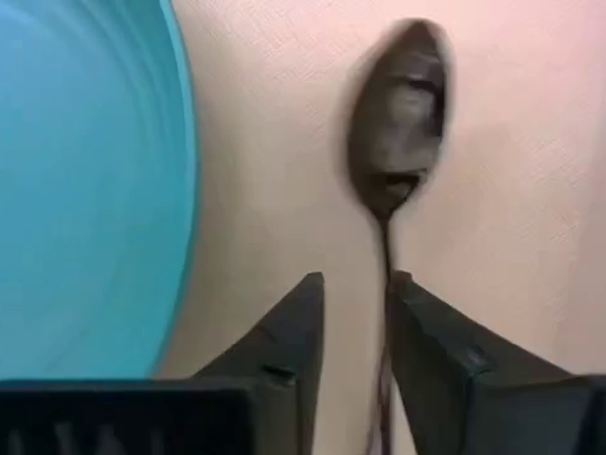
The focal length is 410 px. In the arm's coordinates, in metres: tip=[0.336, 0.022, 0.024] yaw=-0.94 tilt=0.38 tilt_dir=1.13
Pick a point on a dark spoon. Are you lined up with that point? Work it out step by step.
Dark spoon: pixel (399, 114)
Where the gripper would land: (371, 277)
Gap right in the image ≈ 0.009 m
Gap up in the image ≈ 0.051 m
Image right, in the arm's axes = (cos(yaw), sin(yaw)) = (cos(-0.94), sin(-0.94)) = (0.590, -0.808)
Image up, in the arm's axes = (-sin(yaw), cos(yaw)) = (0.808, 0.590)
Move = gap right × image right + gap up × image up = 0.009 × (0.590, -0.808) + 0.051 × (0.808, 0.590) = (0.047, 0.023) m
Goal = tip + move = (0.336, 0.022) + (0.047, 0.023) = (0.383, 0.045) m
Distance to move = √(0.047² + 0.023²) = 0.052 m
Lined up (within 0.02 m)? 0.052 ≥ 0.02, so no
